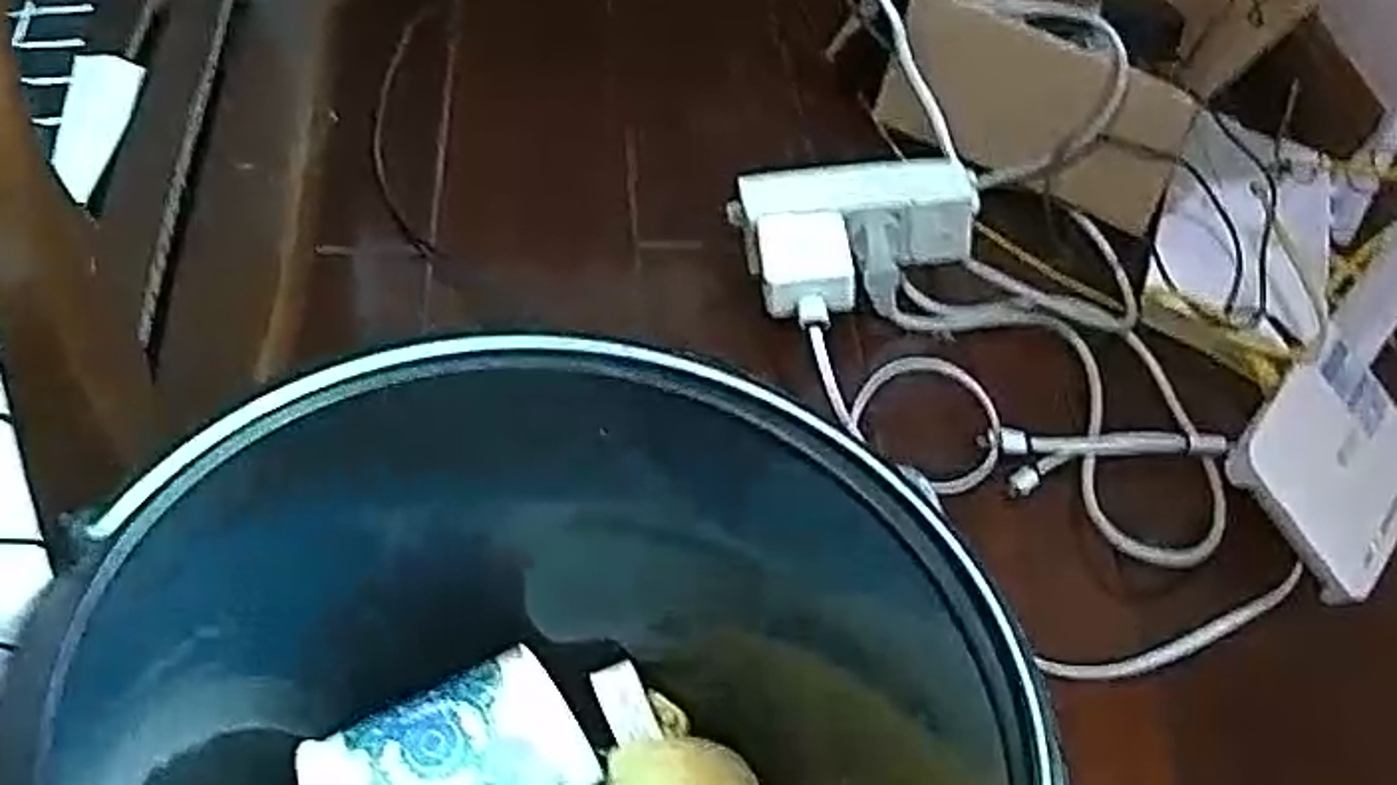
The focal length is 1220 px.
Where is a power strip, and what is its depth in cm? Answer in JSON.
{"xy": [863, 225], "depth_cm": 65.3}
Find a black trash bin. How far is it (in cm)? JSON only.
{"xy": [277, 613], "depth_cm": 35.3}
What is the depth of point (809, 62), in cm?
81.8
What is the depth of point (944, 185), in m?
0.660
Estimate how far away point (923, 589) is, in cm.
29.8
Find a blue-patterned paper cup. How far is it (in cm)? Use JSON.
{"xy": [456, 782], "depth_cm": 37.0}
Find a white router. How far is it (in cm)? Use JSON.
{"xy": [1330, 473], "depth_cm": 59.9}
